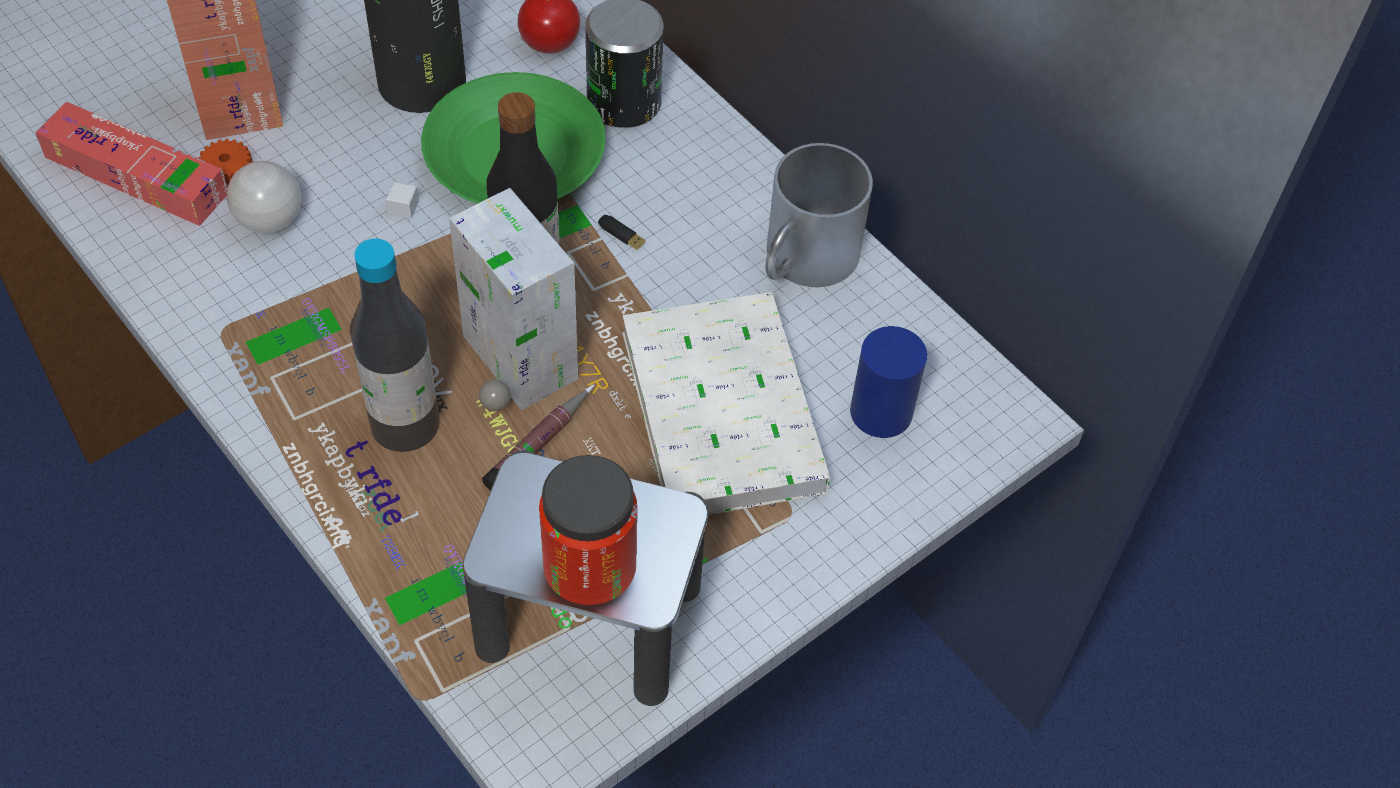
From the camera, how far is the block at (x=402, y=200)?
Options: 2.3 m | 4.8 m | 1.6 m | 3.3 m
1.6 m
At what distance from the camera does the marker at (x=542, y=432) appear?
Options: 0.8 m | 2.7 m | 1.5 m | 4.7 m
1.5 m
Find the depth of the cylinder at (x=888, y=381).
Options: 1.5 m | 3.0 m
1.5 m
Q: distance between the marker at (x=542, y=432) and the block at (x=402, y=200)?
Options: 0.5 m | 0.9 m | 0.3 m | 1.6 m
0.3 m
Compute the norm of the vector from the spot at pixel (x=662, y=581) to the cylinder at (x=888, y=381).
0.3 m
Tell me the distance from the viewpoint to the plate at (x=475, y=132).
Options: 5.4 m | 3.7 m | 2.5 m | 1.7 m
1.7 m
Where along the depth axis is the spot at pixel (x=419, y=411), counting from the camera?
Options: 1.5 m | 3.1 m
1.5 m
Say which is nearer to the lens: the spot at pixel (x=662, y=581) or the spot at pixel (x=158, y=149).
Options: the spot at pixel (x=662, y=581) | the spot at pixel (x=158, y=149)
the spot at pixel (x=662, y=581)
